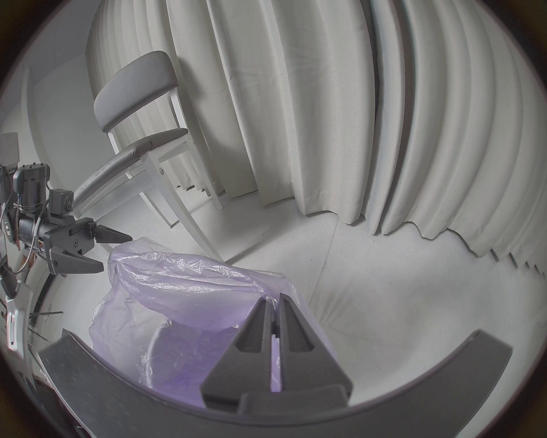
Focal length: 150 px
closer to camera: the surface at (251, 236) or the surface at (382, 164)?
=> the surface at (382, 164)
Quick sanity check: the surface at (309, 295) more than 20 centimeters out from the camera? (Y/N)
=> Y
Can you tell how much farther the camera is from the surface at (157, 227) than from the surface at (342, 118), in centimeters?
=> approximately 44.2 centimeters
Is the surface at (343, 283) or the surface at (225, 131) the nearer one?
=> the surface at (343, 283)
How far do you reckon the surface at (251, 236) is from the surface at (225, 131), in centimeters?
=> approximately 46.2 centimeters
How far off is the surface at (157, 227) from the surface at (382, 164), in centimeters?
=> approximately 112.7 centimeters
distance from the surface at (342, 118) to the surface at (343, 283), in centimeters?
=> approximately 46.4 centimeters
